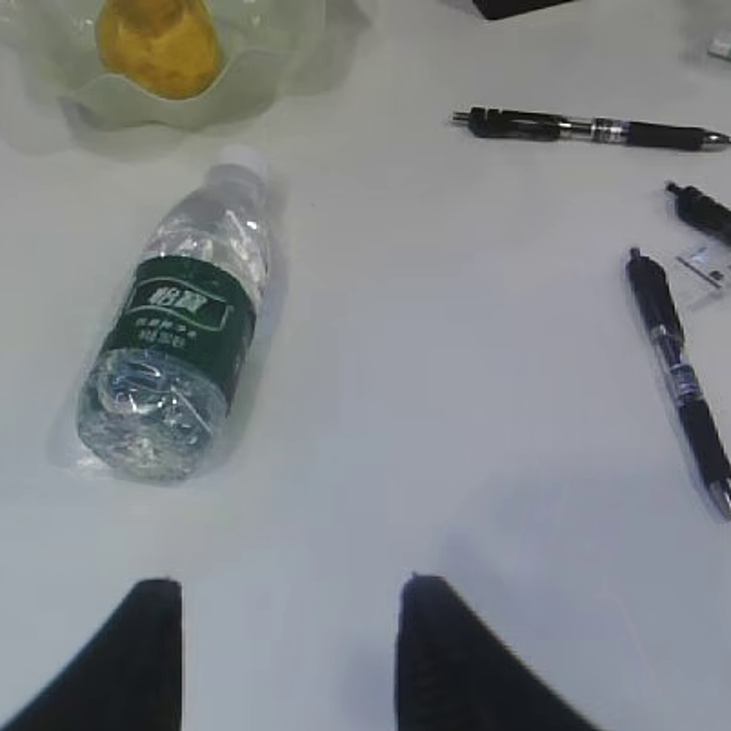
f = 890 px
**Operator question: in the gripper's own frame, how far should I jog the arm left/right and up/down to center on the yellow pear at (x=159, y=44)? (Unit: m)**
Shift 0.067 metres left and 0.081 metres up.

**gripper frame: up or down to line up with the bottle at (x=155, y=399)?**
Move down.

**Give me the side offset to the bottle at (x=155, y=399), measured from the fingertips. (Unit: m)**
It's 0.051 metres left.

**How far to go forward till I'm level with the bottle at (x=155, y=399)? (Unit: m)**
0.236 metres.

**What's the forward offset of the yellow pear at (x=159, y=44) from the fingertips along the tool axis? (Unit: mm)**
433 millimetres in the pointing direction.

